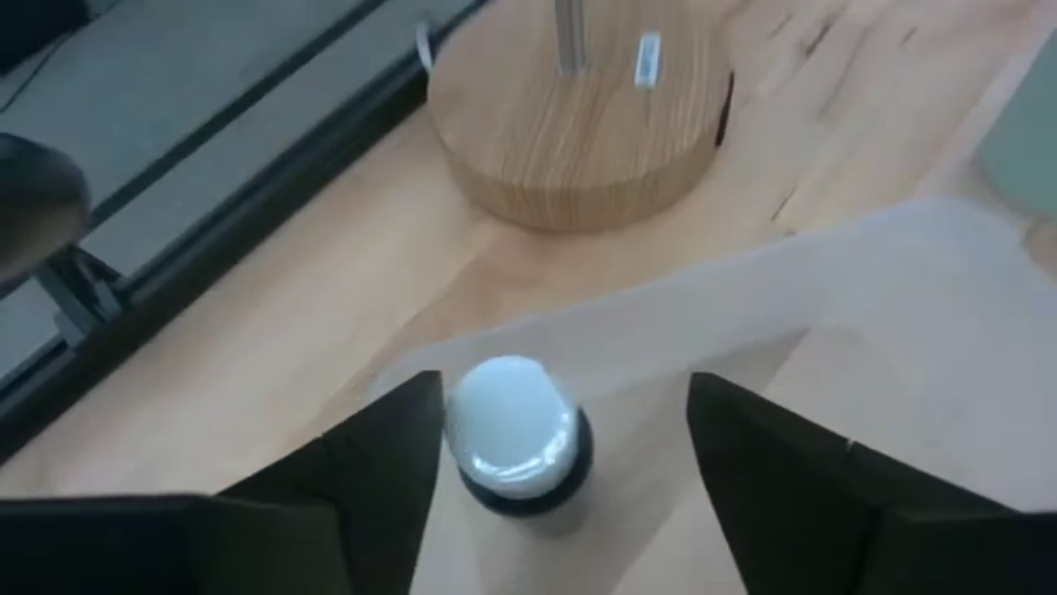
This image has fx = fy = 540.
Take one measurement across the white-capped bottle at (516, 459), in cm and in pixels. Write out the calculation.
True size ≈ 3.5 cm
Opposite edges: (513, 517), (524, 357)
Size in pixels = sqrt((524 - 513)^2 + (517 - 357)^2) = 160 px
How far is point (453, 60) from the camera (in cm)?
26.1
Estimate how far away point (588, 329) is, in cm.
22.5
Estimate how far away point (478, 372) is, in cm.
11.2
